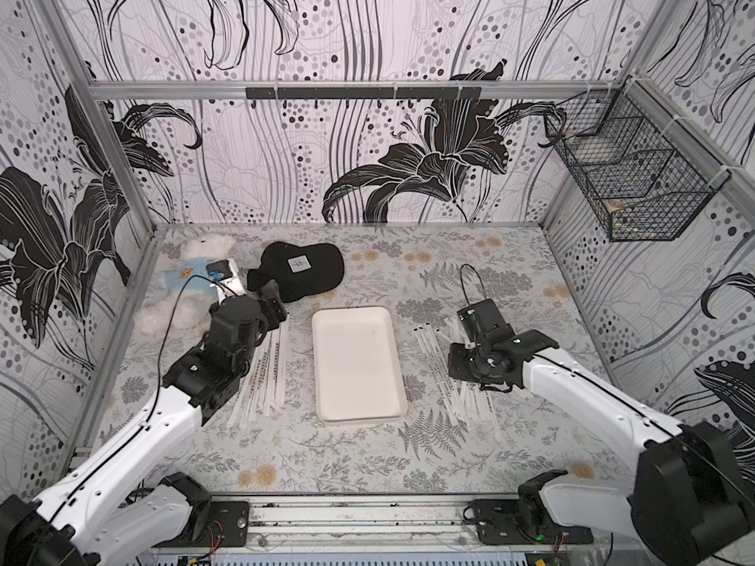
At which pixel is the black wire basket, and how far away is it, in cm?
(633, 166), 90.6 cm
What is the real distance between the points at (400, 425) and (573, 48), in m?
0.882
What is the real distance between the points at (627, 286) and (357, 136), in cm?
72.6
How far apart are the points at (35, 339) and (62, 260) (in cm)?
16.9
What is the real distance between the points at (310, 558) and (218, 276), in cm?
51.4
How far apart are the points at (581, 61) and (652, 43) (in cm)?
12.4
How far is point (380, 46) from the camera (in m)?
0.889
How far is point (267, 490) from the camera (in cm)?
79.6
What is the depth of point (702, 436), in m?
0.429
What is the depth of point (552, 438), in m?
0.848
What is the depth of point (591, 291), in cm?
109.1
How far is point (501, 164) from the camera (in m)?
1.129
